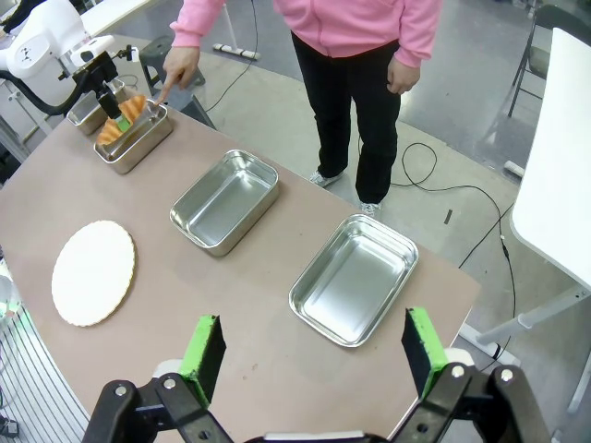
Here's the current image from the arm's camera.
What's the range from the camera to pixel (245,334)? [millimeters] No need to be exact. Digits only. 494
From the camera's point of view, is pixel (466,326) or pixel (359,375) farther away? pixel (466,326)
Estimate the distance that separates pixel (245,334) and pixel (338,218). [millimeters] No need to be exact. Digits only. 249
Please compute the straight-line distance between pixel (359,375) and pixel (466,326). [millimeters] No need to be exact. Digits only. 1006
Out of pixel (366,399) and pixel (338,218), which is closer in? pixel (366,399)
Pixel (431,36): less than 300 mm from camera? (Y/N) N
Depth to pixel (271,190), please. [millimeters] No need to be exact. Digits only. 554
